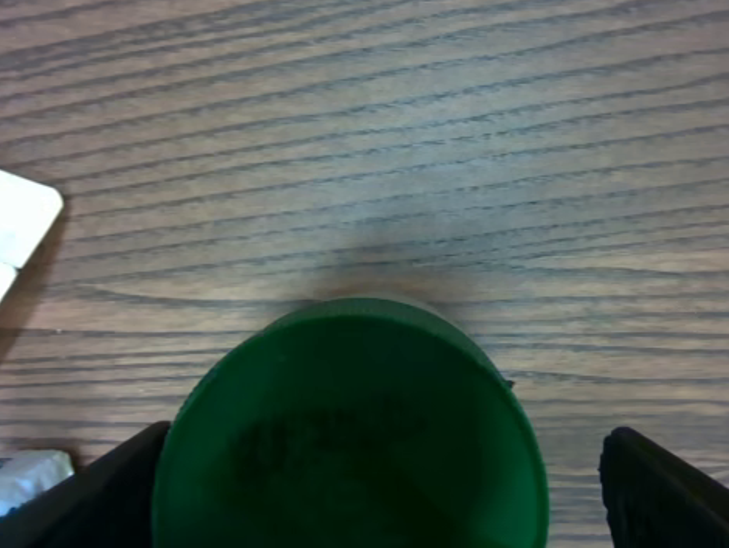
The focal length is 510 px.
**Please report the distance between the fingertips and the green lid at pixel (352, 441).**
About 0.8 in straight-line.

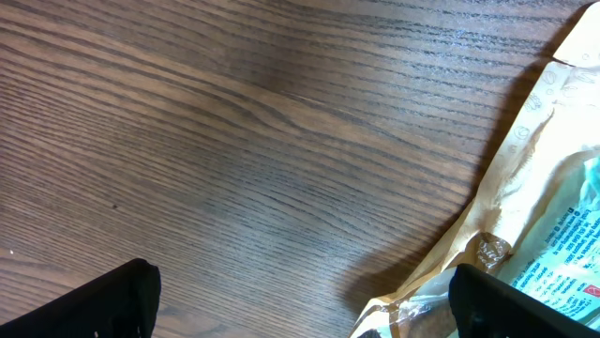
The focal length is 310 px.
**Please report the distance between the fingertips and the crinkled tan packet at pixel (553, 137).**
About 5.2 in straight-line.

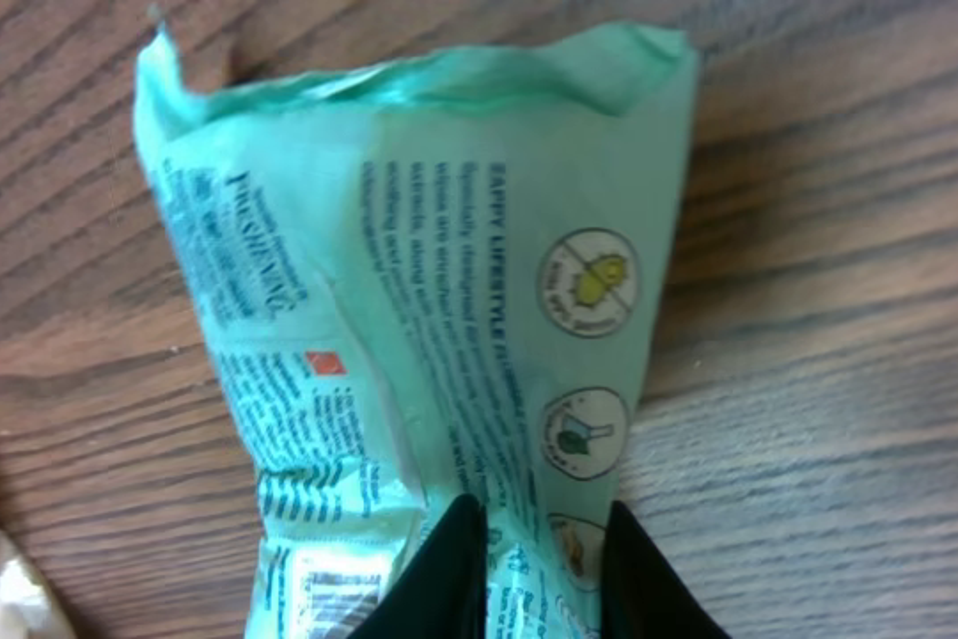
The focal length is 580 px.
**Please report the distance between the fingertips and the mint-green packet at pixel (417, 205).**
About 2.2 in straight-line.

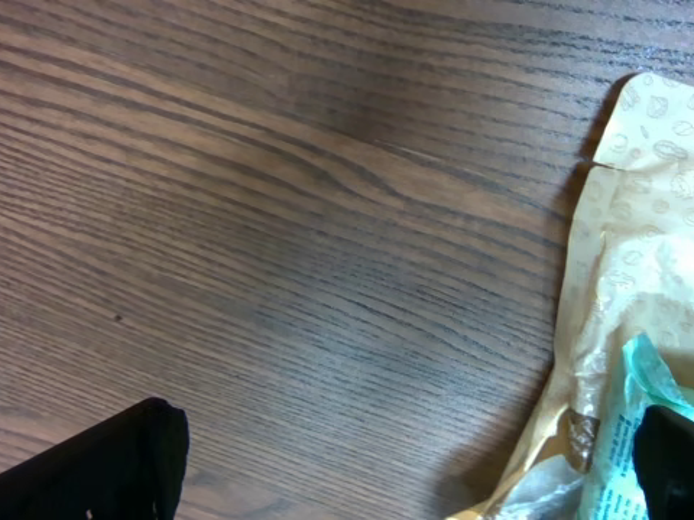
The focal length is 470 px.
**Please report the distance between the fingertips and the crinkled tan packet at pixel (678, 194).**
About 4.4 in straight-line.

